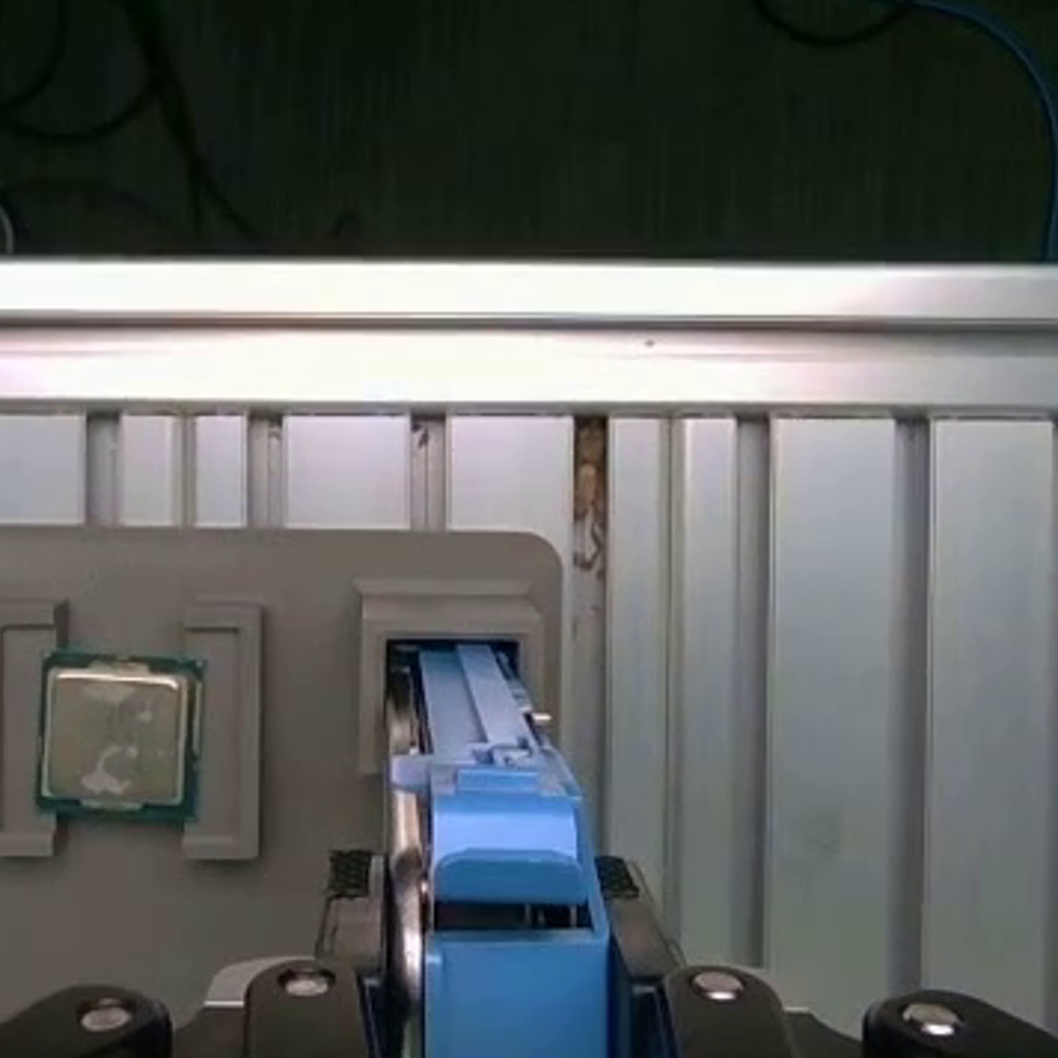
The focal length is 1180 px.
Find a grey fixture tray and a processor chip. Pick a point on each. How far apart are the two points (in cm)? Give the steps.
Grey fixture tray: pixel (277, 583), depth ≈ 27.9 cm
Processor chip: pixel (117, 735), depth ≈ 26.8 cm
Gap across the image ≈ 4.9 cm
Depth gap = 27.9 - 26.8 = 1.1 cm
Total distance = √(gap across the image² + depth gap²) = √(4.9² + 1.1²) = 5.0 cm
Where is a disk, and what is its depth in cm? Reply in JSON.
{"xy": [468, 711], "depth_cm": 19.1}
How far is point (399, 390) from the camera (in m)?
0.290
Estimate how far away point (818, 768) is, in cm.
29.3
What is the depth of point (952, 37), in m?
1.136
